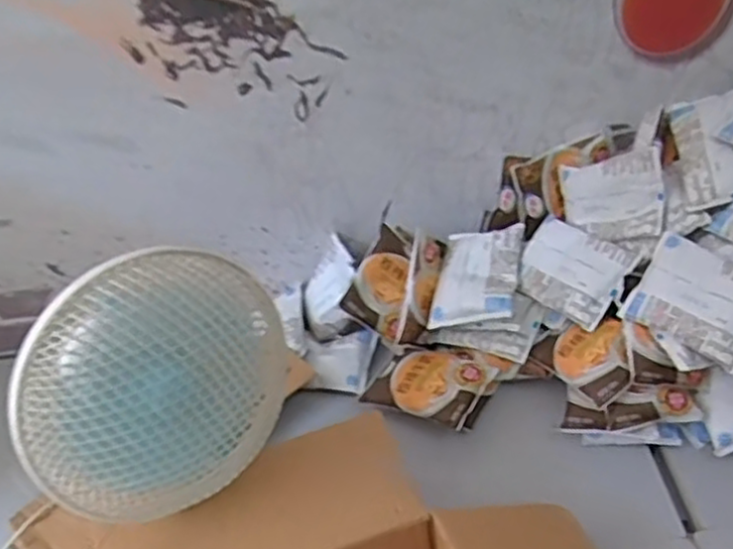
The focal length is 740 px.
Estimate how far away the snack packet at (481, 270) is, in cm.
82.7
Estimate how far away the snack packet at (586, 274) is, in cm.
80.2
